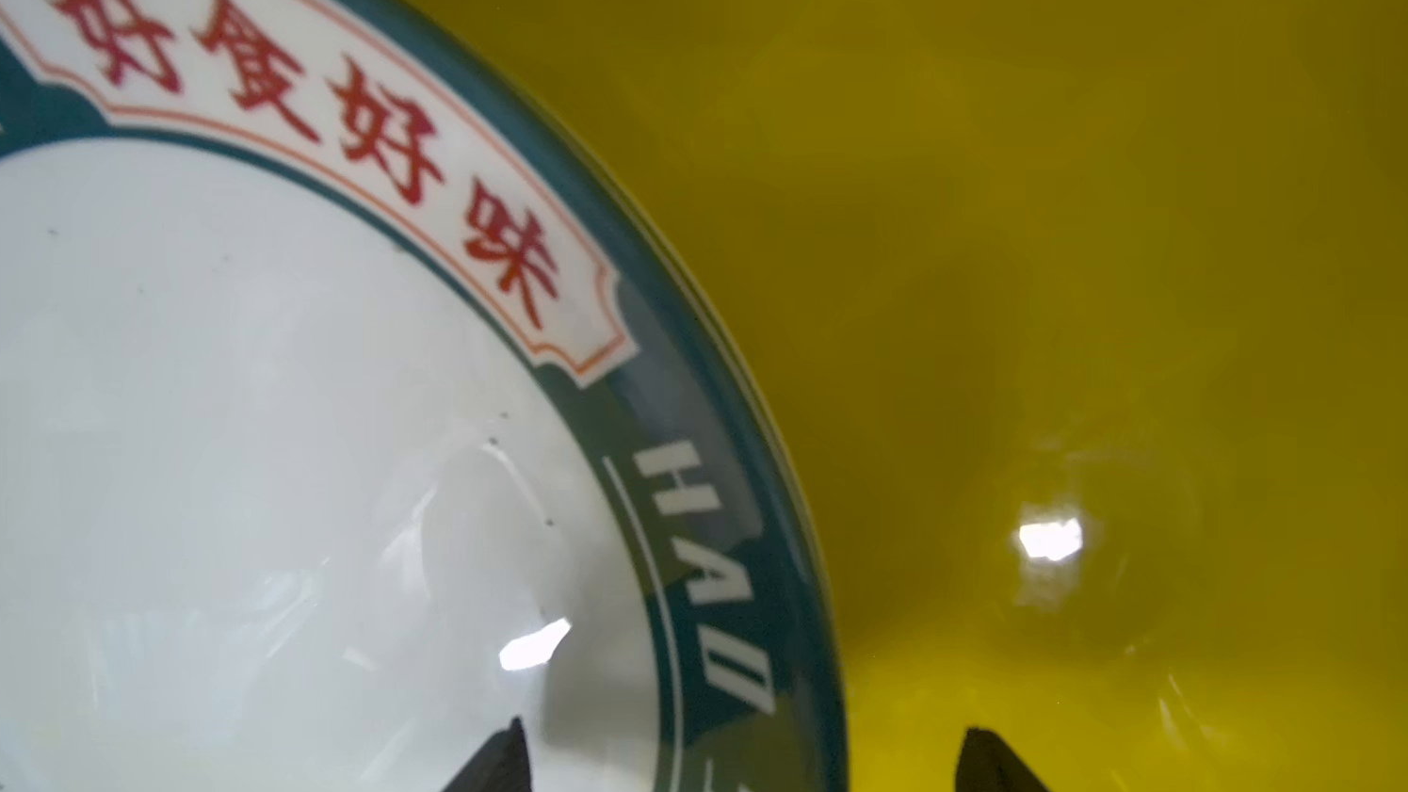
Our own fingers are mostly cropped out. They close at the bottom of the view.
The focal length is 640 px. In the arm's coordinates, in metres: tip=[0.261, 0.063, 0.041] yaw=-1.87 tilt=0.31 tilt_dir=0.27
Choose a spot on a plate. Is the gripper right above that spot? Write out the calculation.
Plate: at (317, 460)
Where the gripper would land: (730, 761)
Offset right in the picture ~ -0.061 m
Offset up in the picture ~ 0.041 m
Picture right, in the arm's axes = (cos(yaw), sin(yaw)) = (cos(-1.87), sin(-1.87)) = (-0.295, -0.956)
Picture up, in the arm's axes = (-sin(yaw), cos(yaw)) = (0.956, -0.295)
Move = offset right * picture right + offset up * picture up = -0.061 * (-0.295, -0.956) + 0.041 * (0.956, -0.295) = (0.057, 0.046) m
Target = tip + move = (0.261, 0.063) + (0.057, 0.046) = (0.318, 0.109) m
Distance to move = sqrt(0.057**2 + 0.046**2) = 0.073 m
Lined up (within 0.02 m)? 0.073 >= 0.02, so no
